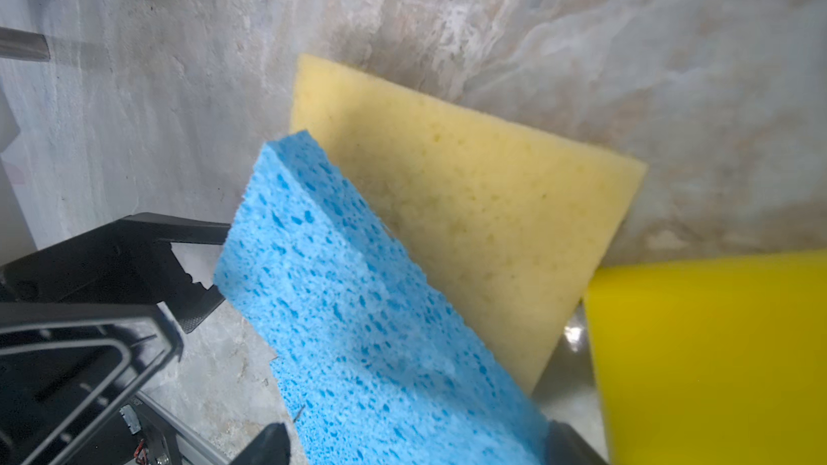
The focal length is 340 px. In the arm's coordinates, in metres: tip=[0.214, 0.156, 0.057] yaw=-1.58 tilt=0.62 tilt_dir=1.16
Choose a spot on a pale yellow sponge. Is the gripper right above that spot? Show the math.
Pale yellow sponge: at (501, 202)
Going straight down, the gripper lands at: (434, 417)
Gap right in the image ≈ 0.010 m
Gap up in the image ≈ 0.060 m
Image right, in the arm's axes = (cos(yaw), sin(yaw)) = (cos(-1.58), sin(-1.58)) = (-0.009, -1.000)
Image up, in the arm's axes = (-sin(yaw), cos(yaw)) = (1.000, -0.009)
Move = gap right * image right + gap up * image up = 0.010 * (-0.009, -1.000) + 0.060 * (1.000, -0.009) = (0.060, -0.011) m
New position = tip + move = (0.214, 0.156) + (0.060, -0.011) = (0.274, 0.145) m
Distance to move = sqrt(0.060^2 + (-0.011)^2) = 0.061 m
Lined up (within 0.02 m)? 0.061 >= 0.02, so no
